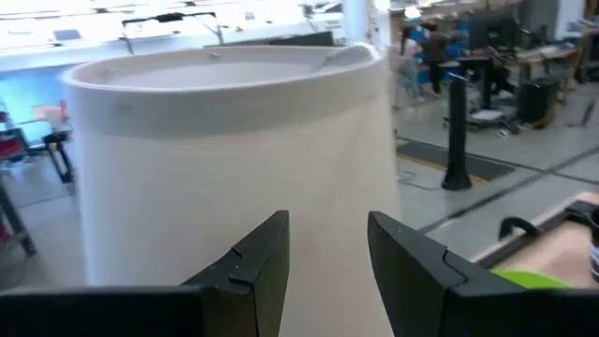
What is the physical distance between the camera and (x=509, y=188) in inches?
102.43

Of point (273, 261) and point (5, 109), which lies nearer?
point (273, 261)

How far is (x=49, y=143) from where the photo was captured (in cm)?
350.7

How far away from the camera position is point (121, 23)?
3022mm

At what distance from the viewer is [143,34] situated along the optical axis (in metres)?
3.073

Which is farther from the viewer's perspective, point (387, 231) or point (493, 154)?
point (493, 154)

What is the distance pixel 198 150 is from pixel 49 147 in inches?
178.59

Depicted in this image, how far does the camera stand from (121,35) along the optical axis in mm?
3050

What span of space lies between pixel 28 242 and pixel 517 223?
3.996 meters

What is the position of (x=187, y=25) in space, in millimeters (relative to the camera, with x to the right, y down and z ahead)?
(-1190, -1514, 3126)

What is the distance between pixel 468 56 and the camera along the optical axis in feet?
13.024

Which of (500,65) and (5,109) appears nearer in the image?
(5,109)

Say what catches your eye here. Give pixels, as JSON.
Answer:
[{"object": "lampshade", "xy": [234, 160]}]

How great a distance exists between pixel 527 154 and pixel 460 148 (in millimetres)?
1179

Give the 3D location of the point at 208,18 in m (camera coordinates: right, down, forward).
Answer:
(-0.982, -1.602, 3.148)

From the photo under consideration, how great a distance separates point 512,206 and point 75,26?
13.985 ft

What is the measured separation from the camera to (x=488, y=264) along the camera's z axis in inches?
24.02

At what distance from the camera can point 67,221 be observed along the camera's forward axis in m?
3.354
